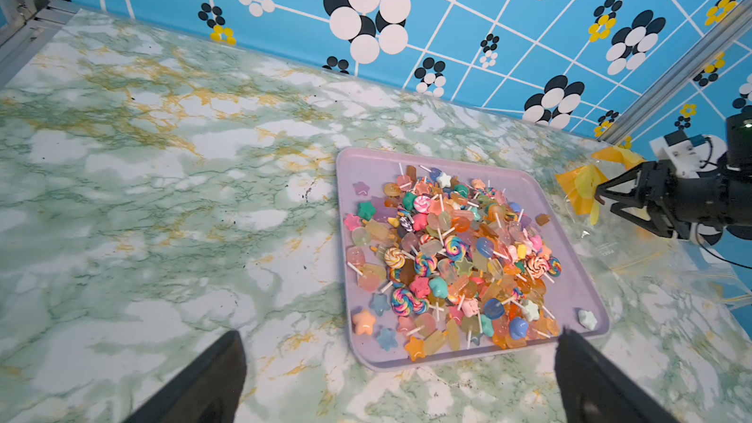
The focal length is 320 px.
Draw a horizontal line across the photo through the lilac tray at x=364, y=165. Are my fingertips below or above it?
below
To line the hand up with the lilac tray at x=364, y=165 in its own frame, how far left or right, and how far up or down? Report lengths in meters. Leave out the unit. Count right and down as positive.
(-0.042, 0.122)
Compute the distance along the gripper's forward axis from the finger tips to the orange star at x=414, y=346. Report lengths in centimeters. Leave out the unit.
15.4
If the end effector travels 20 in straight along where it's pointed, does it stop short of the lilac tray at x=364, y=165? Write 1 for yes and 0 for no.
0
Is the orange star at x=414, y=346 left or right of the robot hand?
right
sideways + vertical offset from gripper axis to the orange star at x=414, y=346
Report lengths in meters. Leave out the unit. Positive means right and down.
(0.022, 0.217)
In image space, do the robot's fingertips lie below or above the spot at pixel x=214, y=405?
above
